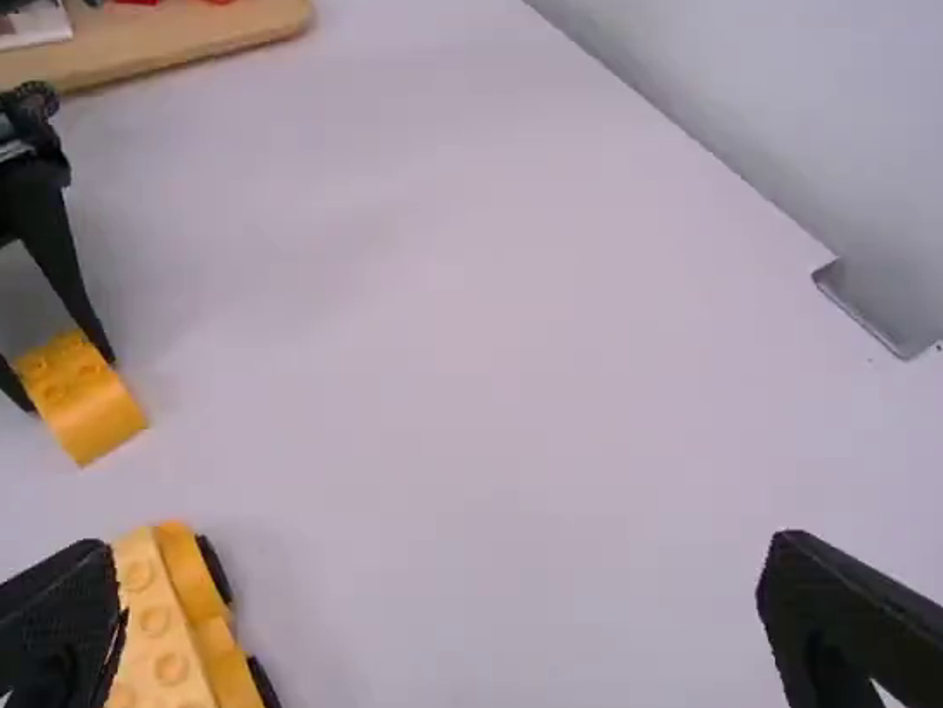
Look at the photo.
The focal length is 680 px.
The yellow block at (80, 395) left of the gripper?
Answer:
Yes.
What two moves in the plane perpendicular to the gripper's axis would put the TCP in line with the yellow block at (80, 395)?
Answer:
14.8 centimeters left and 7.3 centimeters down.
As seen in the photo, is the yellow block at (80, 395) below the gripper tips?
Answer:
No.
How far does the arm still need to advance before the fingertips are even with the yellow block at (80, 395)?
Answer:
About 16.5 centimeters.
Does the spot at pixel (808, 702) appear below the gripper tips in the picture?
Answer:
Yes.
